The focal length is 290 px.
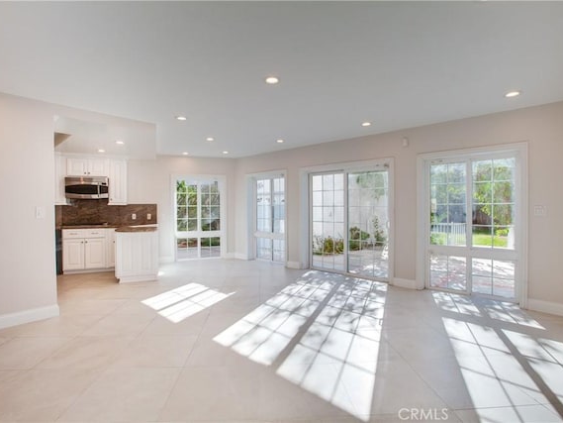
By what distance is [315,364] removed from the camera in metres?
2.48

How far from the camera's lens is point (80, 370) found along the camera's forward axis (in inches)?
91.9

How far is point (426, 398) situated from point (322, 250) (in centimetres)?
409

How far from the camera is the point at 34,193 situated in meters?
3.31

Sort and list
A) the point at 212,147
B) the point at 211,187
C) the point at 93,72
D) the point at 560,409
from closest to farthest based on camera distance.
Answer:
the point at 560,409, the point at 93,72, the point at 212,147, the point at 211,187

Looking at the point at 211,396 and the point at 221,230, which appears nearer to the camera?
the point at 211,396

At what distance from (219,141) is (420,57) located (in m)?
3.87

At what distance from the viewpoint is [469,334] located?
3.11m

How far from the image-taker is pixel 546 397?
212 centimetres

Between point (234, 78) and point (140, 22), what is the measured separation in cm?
102

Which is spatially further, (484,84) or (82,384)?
(484,84)

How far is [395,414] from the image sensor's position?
191 cm

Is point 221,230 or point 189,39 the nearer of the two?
point 189,39

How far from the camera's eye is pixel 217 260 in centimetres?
734

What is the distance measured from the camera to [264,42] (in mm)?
2232

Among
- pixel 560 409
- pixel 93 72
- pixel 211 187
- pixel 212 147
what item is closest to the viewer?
pixel 560 409

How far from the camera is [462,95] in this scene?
3.37 metres

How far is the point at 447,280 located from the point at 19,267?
5.71 m

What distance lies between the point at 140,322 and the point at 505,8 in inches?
167

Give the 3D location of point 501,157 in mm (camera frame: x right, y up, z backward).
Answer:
(3029, 752, -4155)

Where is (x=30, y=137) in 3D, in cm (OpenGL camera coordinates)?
(-288, 85, -328)

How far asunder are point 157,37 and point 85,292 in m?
4.09

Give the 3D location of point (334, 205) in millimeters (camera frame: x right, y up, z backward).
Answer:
(1047, 117, -5839)
